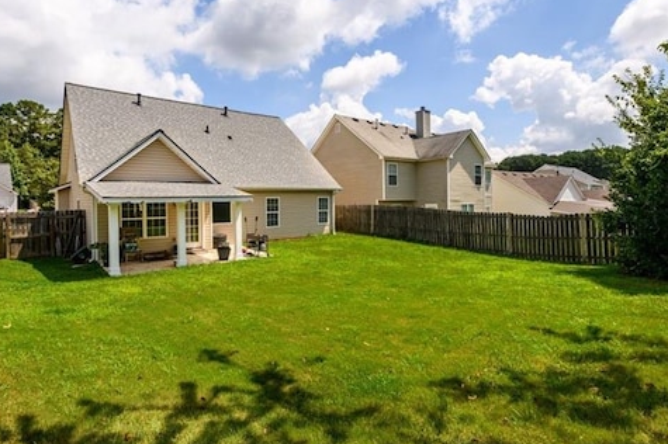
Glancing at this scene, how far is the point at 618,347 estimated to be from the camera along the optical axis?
5.66 metres

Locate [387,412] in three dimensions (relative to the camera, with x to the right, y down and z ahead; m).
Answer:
(0.50, 1.81, 4.02)

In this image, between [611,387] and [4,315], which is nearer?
[611,387]

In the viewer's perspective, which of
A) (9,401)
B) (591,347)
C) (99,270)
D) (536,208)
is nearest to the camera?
(9,401)

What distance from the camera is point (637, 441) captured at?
3.58 metres

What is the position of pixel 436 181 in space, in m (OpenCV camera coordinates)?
(6.55, -2.64, 26.47)

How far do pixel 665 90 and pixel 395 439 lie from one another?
12.9 metres

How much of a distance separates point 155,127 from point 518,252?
52.7 ft

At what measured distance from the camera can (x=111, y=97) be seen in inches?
700

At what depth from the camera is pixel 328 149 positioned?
28009mm

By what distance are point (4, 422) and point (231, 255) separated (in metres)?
11.3

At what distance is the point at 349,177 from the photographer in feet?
87.4

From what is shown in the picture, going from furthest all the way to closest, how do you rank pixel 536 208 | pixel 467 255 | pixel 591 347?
pixel 536 208 > pixel 467 255 > pixel 591 347

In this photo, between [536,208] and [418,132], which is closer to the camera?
[418,132]

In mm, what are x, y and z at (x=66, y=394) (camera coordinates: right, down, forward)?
(-2870, 1839, 4295)

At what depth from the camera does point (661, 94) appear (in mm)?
11476

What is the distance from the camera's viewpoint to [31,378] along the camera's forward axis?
4.63m

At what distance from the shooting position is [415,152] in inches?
1091

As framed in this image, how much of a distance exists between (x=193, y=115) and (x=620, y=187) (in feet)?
59.1

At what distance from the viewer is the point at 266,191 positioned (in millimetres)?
19737

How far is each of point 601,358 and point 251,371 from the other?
14.1 feet

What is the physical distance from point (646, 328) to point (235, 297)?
7155 mm

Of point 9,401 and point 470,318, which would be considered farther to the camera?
point 470,318
